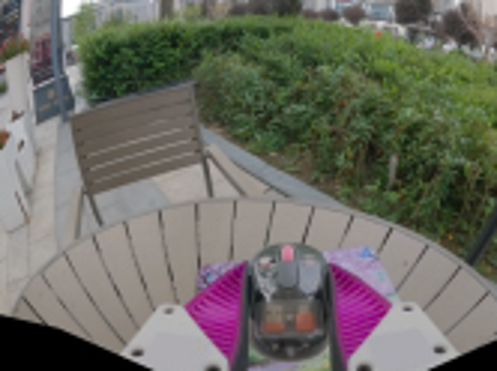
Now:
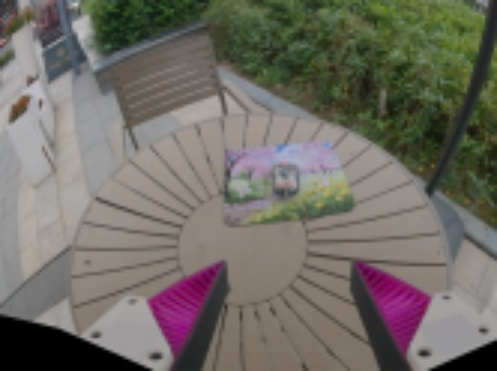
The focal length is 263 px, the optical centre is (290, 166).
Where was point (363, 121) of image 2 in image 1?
[371, 192]
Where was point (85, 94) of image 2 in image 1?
[67, 144]
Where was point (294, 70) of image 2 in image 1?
[291, 136]
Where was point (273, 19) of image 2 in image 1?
[268, 78]
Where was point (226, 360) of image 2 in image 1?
out of view
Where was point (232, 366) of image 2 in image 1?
out of view
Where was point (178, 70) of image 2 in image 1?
[151, 127]
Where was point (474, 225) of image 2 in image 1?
out of view
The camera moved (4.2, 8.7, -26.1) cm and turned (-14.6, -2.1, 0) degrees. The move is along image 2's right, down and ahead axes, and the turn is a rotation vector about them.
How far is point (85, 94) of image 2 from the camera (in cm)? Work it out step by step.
In image 1: (67, 144)
Lens distortion: too large to triangulate
Depth by eye ≈ 260.6 cm
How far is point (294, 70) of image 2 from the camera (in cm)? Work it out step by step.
In image 1: (291, 136)
Lens distortion: too large to triangulate
Depth by eye ≈ 232.8 cm
